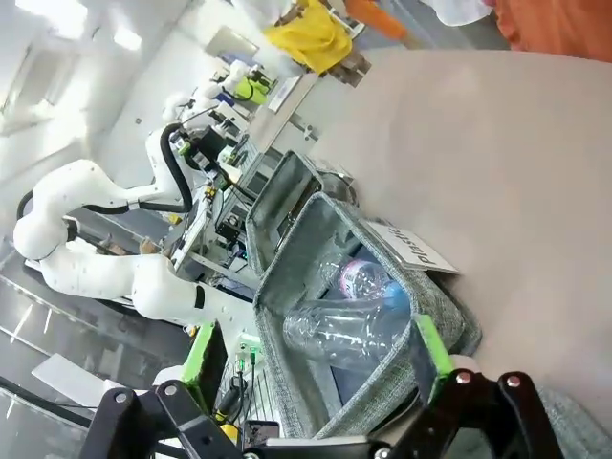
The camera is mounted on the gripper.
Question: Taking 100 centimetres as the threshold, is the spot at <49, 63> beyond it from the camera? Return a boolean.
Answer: true

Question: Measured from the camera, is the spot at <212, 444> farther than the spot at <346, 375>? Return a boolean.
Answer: false

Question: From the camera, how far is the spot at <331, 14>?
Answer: 201 centimetres

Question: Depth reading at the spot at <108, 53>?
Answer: 287 centimetres

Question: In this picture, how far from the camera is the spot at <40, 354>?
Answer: 225 centimetres

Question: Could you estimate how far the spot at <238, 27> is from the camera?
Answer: 435 centimetres

